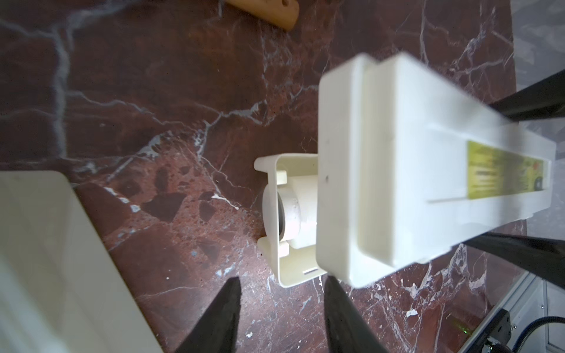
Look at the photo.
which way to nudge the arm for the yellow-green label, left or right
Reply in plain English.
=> In this image, the yellow-green label sits on the gripper's right.
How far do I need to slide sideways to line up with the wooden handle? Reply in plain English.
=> The TCP must translate sideways to align with the wooden handle, by 0.3 cm to the left.
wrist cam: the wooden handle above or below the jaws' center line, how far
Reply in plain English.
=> In the wrist camera image, the vertical offset of the wooden handle from the gripper's pointing line is 13.0 cm up.
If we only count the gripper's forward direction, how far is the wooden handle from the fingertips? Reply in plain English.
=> Looking down the gripper's axis, the fingertips are behind the wooden handle by 15.4 cm.
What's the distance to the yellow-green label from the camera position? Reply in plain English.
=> The distance from the camera to the yellow-green label is 12.2 cm.
